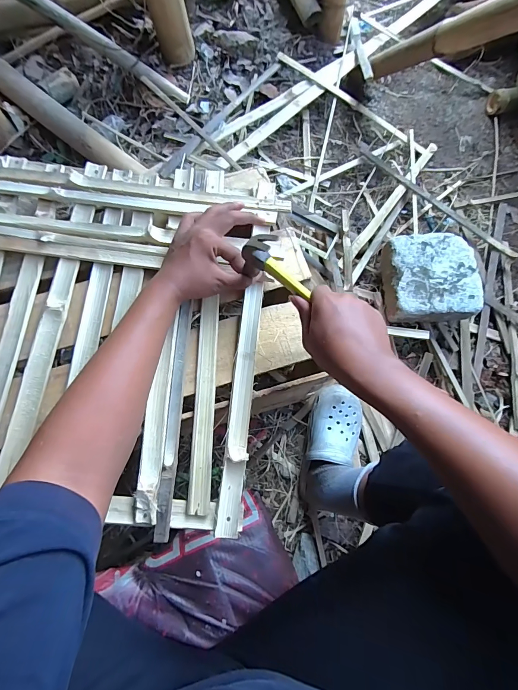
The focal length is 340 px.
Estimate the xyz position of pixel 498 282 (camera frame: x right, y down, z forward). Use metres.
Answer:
(0.640, -0.166, 0.901)

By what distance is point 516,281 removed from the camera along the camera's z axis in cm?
90.1

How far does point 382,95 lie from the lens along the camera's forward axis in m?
1.024

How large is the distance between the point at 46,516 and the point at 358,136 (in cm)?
112.5

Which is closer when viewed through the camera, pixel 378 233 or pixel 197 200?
pixel 197 200

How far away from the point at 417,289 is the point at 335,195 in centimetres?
37.1

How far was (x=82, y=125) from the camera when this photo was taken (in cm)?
87.1

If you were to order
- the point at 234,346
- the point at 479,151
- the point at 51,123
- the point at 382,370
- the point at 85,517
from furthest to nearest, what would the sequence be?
the point at 479,151
the point at 51,123
the point at 234,346
the point at 382,370
the point at 85,517

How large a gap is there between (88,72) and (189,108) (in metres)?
0.324

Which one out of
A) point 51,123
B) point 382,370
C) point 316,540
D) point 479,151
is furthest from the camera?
point 479,151

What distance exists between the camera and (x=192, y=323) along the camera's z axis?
48.6 cm

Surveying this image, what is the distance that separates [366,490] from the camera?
1.809 feet

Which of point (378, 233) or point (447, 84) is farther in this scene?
point (447, 84)

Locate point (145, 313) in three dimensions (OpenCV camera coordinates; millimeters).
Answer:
(-136, -37, 404)

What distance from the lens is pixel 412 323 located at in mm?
811

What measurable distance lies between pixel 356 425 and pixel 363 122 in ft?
2.890

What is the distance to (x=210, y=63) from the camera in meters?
1.009

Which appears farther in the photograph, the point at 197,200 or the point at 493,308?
the point at 493,308

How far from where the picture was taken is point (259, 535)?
532 millimetres

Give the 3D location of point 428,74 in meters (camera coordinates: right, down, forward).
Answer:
(0.536, -0.857, 1.069)

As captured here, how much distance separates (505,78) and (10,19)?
146.3 centimetres

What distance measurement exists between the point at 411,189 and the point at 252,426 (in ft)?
2.485

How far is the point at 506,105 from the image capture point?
96.9cm
